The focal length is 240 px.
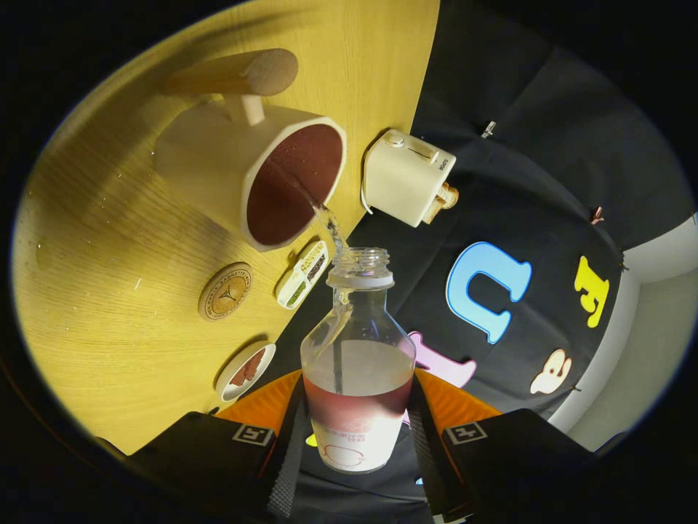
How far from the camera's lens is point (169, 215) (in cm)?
15.7

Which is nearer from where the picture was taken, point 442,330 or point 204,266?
point 204,266

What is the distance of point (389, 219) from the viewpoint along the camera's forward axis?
75.4 centimetres

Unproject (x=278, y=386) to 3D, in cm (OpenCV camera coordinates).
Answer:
(-4.0, 7.8, 11.1)

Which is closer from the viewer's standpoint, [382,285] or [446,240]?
[382,285]

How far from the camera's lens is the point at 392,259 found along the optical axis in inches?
28.22

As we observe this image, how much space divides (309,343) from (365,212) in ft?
2.162

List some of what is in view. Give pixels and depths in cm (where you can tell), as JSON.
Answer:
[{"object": "round cork coaster", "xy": [225, 291], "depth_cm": 27.6}, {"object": "small white dish", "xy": [246, 372]}, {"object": "white toaster", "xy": [406, 177], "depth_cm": 40.9}, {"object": "clear bottle", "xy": [357, 364]}, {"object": "wooden handle", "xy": [239, 73]}, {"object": "yellow wooden table", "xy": [109, 291]}]

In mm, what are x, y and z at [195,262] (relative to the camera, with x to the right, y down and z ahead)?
(-162, -1, 215)

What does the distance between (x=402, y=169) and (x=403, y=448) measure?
97.0cm

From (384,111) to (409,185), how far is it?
19.9cm

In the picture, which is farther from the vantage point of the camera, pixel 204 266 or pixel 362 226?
pixel 362 226

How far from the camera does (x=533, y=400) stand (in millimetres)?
552

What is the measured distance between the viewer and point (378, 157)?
1.348ft

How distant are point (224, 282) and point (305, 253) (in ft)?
0.657

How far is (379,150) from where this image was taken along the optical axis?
1.348ft

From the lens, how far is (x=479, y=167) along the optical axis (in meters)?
0.810

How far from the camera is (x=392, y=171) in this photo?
412 millimetres
